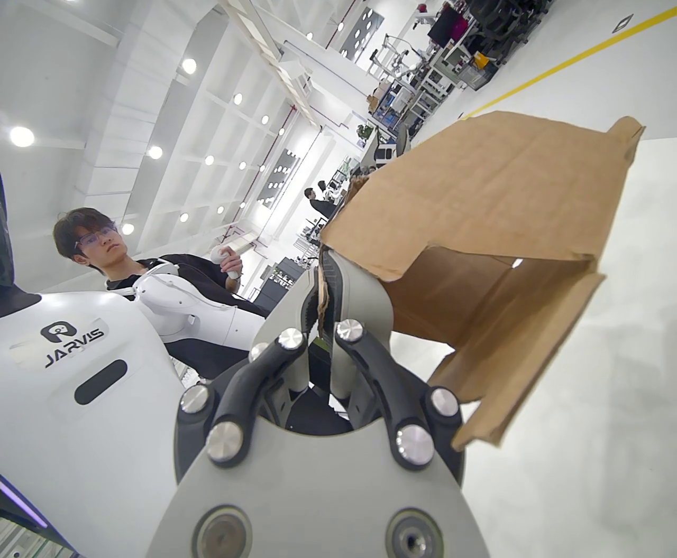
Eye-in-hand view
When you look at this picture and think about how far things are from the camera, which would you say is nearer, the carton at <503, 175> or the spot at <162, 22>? I'd say the carton at <503, 175>.
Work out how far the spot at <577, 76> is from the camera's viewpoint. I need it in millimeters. Roughly 1566 millimeters.
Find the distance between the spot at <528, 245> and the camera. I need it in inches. Estimated at 3.2 inches.
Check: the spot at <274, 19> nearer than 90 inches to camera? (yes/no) No.
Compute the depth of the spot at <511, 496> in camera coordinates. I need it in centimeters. Maybe 23.4 centimeters.
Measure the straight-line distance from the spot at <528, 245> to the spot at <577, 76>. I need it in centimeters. About 262.0 centimeters, straight-line.
